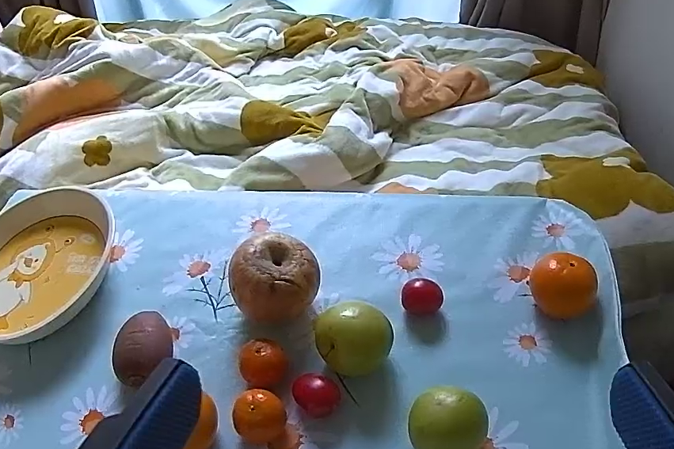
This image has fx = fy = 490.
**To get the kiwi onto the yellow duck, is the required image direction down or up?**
Up.

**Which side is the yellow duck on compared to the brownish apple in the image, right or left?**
Left.

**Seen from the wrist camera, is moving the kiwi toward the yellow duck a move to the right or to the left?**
Left.

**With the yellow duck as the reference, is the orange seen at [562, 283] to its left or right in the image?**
Right.

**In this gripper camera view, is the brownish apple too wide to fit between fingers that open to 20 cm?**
No.

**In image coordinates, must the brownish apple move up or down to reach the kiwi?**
Down.

